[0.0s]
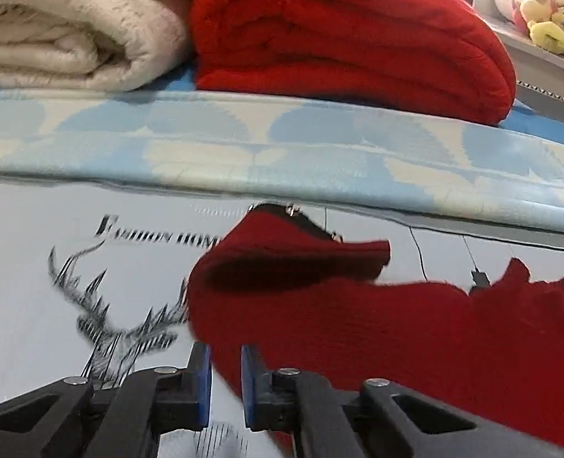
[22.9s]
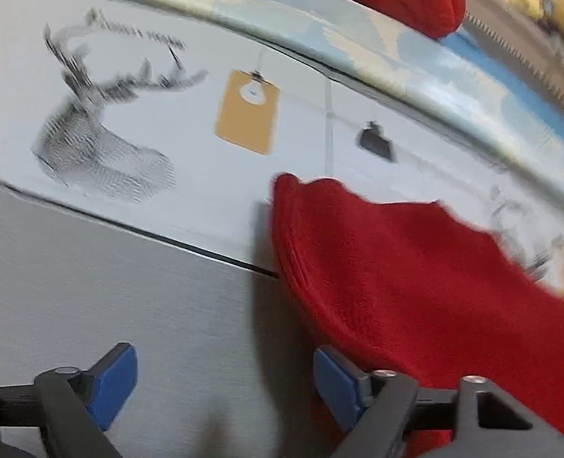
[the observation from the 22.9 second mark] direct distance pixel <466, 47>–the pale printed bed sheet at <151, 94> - 82.0 cm
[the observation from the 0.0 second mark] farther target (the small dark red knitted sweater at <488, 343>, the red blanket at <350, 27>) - The red blanket
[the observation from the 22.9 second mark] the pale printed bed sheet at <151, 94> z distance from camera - 38.5 cm
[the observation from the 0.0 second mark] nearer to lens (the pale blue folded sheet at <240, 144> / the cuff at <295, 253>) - The cuff
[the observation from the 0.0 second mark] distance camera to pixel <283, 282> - 31.3 cm
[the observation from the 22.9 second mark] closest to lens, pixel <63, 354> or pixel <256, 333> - Pixel <63, 354>
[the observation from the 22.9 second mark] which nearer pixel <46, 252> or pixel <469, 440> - Pixel <469, 440>
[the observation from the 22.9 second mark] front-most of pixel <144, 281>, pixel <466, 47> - Pixel <144, 281>
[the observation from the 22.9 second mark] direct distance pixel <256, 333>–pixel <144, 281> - 9.5 cm
